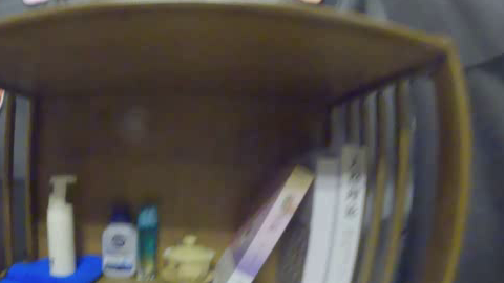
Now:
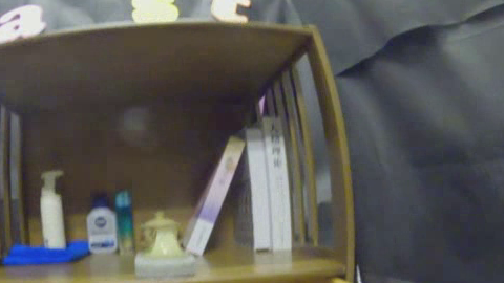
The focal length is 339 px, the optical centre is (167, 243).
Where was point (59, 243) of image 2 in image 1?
[66, 265]
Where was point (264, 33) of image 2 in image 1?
[373, 36]
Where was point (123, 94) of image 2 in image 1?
[161, 82]
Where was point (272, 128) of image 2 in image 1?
[353, 162]
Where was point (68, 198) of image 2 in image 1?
[83, 207]
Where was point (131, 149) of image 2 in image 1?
[167, 151]
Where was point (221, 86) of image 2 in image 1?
[292, 85]
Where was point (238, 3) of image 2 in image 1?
out of view
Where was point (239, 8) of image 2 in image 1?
out of view
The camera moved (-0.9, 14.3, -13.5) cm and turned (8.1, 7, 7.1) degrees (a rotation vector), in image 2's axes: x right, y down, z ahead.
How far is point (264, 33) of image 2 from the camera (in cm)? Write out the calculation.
In image 1: (373, 36)
Lens distortion: too large to triangulate
Estimated depth ≈ 37.8 cm
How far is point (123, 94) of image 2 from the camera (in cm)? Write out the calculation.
In image 1: (161, 82)
Lens distortion: too large to triangulate
Estimated depth ≈ 63.3 cm
